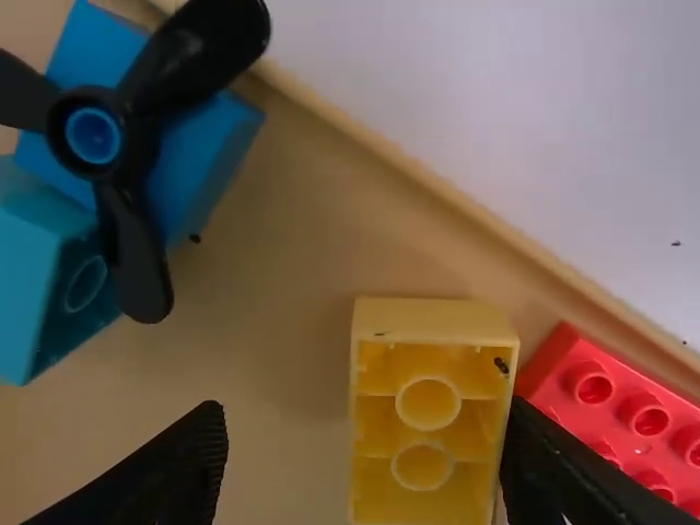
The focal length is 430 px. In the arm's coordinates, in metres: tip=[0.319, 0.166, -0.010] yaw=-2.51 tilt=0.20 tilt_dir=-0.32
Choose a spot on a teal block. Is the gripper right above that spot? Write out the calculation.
Teal block: pixel (34, 273)
Going straight down, the gripper lands at: (361, 421)
Error right in the image: about -0.055 m
Error up in the image: about 0.039 m
Image right, in the arm's axes = (cos(yaw), sin(yaw)) = (cos(-2.51), sin(-2.51)) = (-0.807, -0.590)
Image up, in the arm's axes = (-sin(yaw), cos(yaw)) = (0.590, -0.807)
Move = error right * image right + error up * image up = -0.055 * (-0.807, -0.590) + 0.039 * (0.590, -0.807) = (0.067, 0.001) m
Goal = tip + move = (0.319, 0.166) + (0.067, 0.001) = (0.386, 0.167) m
Length of the move = sqrt(0.067^2 + 0.001^2) = 0.067 m
Lined up (within 0.02 m)? 0.067 >= 0.02, so no
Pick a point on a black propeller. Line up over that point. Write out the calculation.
Black propeller: pixel (142, 198)
Going straight down, the gripper lands at: (361, 421)
Error right in the image: about -0.040 m
Error up in the image: about 0.050 m
Image right, in the arm's axes = (cos(yaw), sin(yaw)) = (cos(-2.51), sin(-2.51)) = (-0.807, -0.590)
Image up, in the arm's axes = (-sin(yaw), cos(yaw)) = (0.590, -0.807)
Move = error right * image right + error up * image up = -0.040 * (-0.807, -0.590) + 0.050 * (0.590, -0.807) = (0.062, -0.017) m
Goal = tip + move = (0.319, 0.166) + (0.062, -0.017) = (0.381, 0.149) m
Length of the move = sqrt(0.062^2 + (-0.017)^2) = 0.064 m
Lined up to begin with (within 0.02 m)? 0.064 >= 0.02, so no
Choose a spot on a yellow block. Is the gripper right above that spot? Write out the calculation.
Yellow block: pixel (426, 410)
Going straight down, the gripper lands at: (361, 421)
Error right in the image: about 0.014 m
Error up in the image: about 0.009 m
Image right, in the arm's axes = (cos(yaw), sin(yaw)) = (cos(-2.51), sin(-2.51)) = (-0.807, -0.590)
Image up, in the arm's axes = (-sin(yaw), cos(yaw)) = (0.590, -0.807)
Move = error right * image right + error up * image up = 0.014 * (-0.807, -0.590) + 0.009 * (0.590, -0.807) = (-0.006, -0.016) m
Goal = tip + move = (0.319, 0.166) + (-0.006, -0.016) = (0.313, 0.150) m
Length of the move = sqrt((-0.006)^2 + (-0.016)^2) = 0.017 m
Lined up (within 0.02 m)? 0.017 < 0.02, so yes
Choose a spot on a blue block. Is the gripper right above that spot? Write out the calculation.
Blue block: pixel (82, 49)
Going straight down, the gripper lands at: (361, 421)
Error right in the image: about -0.048 m
Error up in the image: about 0.076 m
Image right, in the arm's axes = (cos(yaw), sin(yaw)) = (cos(-2.51), sin(-2.51)) = (-0.807, -0.590)
Image up, in the arm's axes = (-sin(yaw), cos(yaw)) = (0.590, -0.807)
Move = error right * image right + error up * image up = -0.048 * (-0.807, -0.590) + 0.076 * (0.590, -0.807) = (0.084, -0.033) m
Goal = tip + move = (0.319, 0.166) + (0.084, -0.033) = (0.403, 0.133) m
Length of the move = sqrt(0.084^2 + (-0.033)^2) = 0.090 m
Lined up (within 0.02 m)? 0.090 >= 0.02, so no
